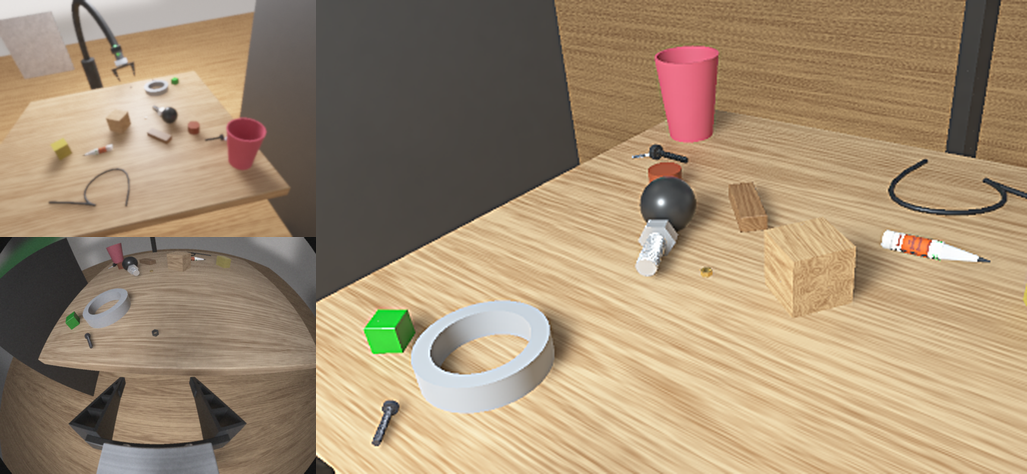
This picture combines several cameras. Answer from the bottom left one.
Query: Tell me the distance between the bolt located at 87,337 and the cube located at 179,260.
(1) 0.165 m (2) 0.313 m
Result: (2)
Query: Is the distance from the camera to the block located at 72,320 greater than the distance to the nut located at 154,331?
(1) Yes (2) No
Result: (1)
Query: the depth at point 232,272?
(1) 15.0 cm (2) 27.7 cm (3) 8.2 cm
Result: (2)
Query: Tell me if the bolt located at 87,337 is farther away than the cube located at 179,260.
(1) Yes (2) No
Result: (2)
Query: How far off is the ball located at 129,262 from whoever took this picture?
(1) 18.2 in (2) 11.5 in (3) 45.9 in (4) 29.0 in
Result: (2)
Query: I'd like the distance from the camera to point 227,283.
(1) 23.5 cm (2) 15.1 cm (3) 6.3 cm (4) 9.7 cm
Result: (1)
